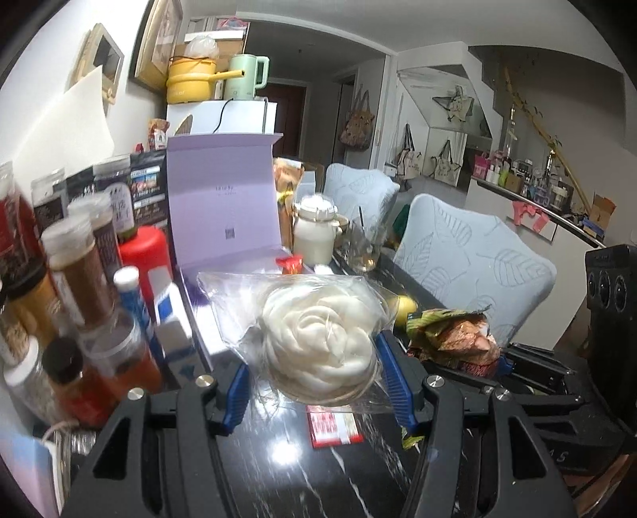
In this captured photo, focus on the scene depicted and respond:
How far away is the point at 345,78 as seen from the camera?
230.5 cm

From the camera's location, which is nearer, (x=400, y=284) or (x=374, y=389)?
(x=374, y=389)

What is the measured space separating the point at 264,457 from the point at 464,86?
315.0 cm

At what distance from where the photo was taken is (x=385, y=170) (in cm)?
202.3

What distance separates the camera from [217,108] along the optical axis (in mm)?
834

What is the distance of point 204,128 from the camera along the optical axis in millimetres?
853

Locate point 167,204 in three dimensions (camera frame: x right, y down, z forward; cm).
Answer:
(-27.4, -11.8, 37.5)

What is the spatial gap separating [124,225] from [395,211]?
229.0 cm

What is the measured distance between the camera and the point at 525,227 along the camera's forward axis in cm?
115.4

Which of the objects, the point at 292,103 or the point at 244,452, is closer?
the point at 244,452

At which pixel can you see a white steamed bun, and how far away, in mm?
(319, 339), 99 mm

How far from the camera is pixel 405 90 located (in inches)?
66.90

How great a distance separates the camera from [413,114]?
6.121 ft

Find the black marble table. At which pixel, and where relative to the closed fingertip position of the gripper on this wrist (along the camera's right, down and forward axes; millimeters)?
(279, 470), offset (-40, 179, 62)

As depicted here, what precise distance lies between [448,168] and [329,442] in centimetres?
278.1

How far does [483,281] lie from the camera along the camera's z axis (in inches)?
18.46

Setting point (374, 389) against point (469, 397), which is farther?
point (374, 389)

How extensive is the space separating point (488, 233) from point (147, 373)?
0.714 m

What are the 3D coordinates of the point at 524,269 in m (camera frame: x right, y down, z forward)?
(0.443, 0.001, 0.382)

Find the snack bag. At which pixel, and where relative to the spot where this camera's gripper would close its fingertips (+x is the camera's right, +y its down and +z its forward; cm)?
[454,339], offset (7.7, 0.4, -1.4)

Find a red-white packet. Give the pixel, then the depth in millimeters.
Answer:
(335, 428), 241 millimeters
